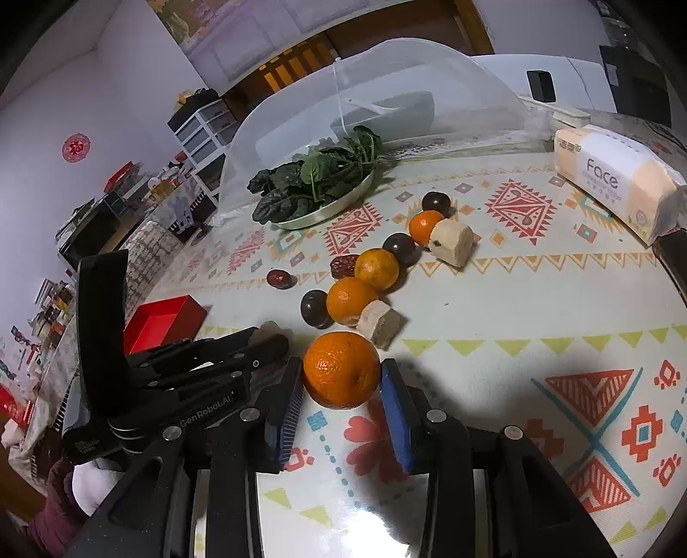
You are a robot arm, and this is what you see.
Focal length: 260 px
Imagine the robot picked up the red tray at [158, 320] and placed it at the orange at [339, 363]. Would it have moved the object closer to the camera or farther from the camera?
A) farther
B) closer
Answer:
B
Does the orange at [339, 363] have a width above 0.018 meters?
A) No
B) Yes
Answer:
B
The orange at [339, 363] stays where it is. Does the red tray at [158, 320] need to be moved left or right to reach it?
A) left
B) right
Answer:
B
